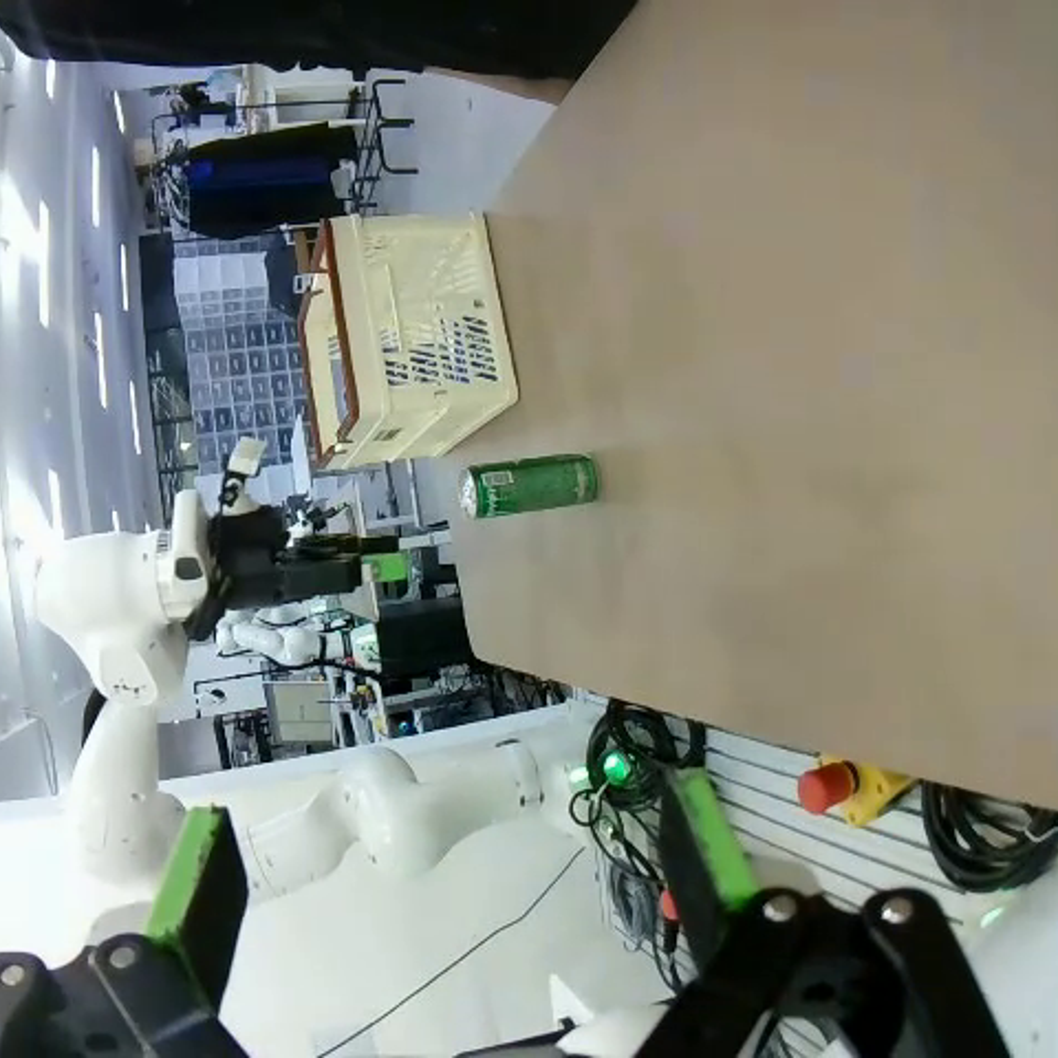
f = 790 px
Operator: Quick one: is the can at pixel [527, 486] under 3 cm wide?
Robot: no
Operator: Who's farther from the camera here, the can at pixel [527, 486] or the basket at pixel [408, 331]?
Robot: The basket is further away.
Operator: Estimate the physical length of the can at pixel [527, 486] from the picture.
Robot: 14.0 cm, roughly.
